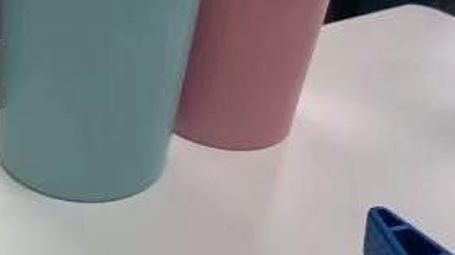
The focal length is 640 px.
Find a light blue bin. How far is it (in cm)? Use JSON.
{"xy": [99, 10], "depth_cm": 38.3}
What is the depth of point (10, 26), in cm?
41.7
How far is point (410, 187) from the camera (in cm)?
54.2
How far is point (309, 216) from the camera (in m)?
0.483
